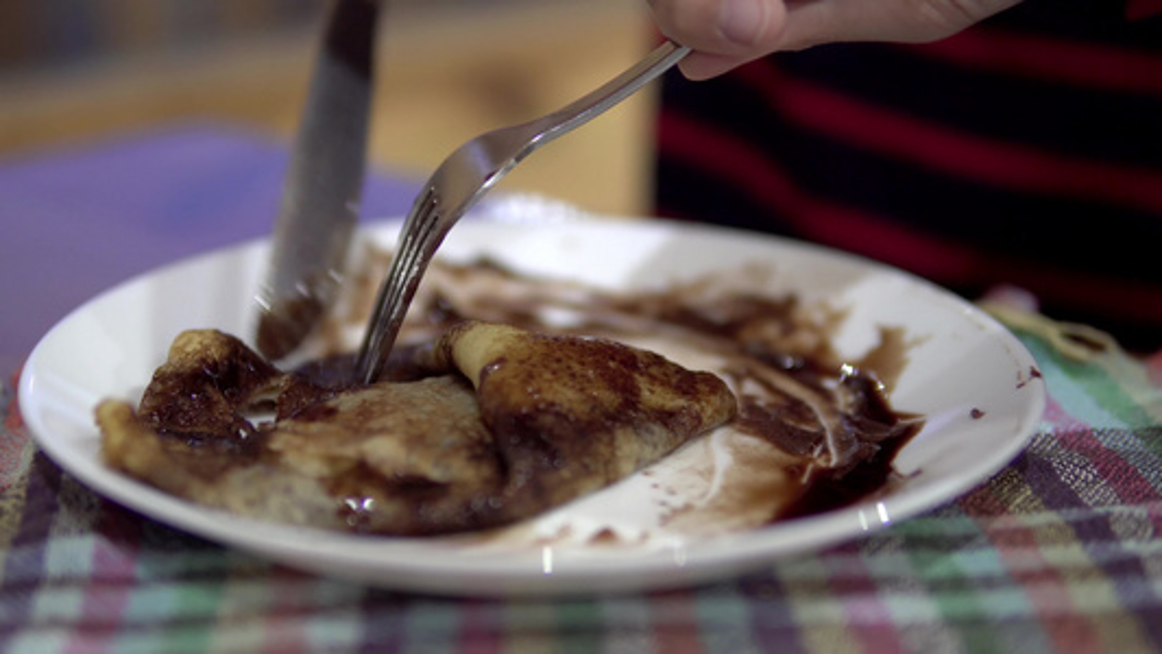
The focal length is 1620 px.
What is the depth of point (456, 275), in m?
0.53
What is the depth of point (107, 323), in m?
0.43
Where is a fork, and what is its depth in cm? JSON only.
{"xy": [474, 186], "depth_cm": 41.4}
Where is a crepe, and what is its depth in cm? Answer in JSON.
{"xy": [410, 430], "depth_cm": 37.1}
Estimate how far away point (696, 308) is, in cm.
51.2
